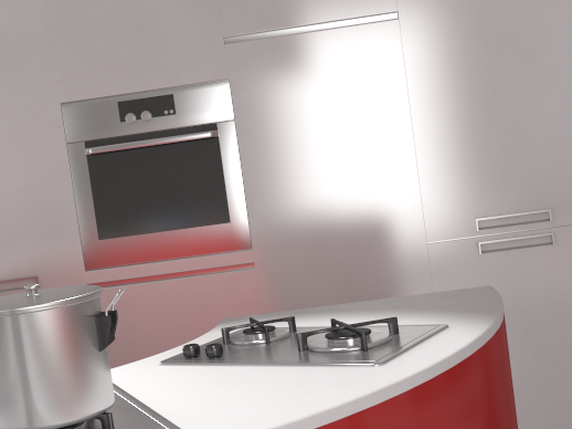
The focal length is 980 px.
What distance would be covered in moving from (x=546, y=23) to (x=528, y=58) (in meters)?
0.13

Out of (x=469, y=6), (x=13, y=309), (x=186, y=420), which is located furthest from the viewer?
(x=469, y=6)

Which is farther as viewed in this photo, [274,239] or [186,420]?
[274,239]

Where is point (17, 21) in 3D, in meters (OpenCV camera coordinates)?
(-0.94, -0.67, 3.38)

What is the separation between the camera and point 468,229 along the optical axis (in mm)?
3408

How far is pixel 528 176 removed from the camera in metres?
3.39

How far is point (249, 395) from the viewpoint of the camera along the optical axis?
147 cm

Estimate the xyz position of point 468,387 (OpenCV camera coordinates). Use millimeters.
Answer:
(299, 284, 1624)

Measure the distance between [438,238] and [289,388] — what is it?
6.59 ft

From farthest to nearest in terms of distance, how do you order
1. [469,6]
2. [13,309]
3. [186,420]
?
1. [469,6]
2. [186,420]
3. [13,309]

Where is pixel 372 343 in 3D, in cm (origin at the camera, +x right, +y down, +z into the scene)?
(15, 22, 168)

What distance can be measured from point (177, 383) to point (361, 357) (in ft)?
1.01

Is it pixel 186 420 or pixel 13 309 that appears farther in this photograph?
pixel 186 420

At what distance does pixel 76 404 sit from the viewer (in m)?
1.27

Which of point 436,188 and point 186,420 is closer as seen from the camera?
point 186,420

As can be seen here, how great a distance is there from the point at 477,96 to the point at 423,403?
2055mm

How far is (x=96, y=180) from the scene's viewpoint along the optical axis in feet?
11.2

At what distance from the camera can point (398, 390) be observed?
4.74 feet

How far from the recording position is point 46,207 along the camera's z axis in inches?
135

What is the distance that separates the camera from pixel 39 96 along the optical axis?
3.40 m

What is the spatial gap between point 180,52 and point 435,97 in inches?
35.0

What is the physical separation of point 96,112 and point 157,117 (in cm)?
22

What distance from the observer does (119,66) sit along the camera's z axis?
11.1 ft
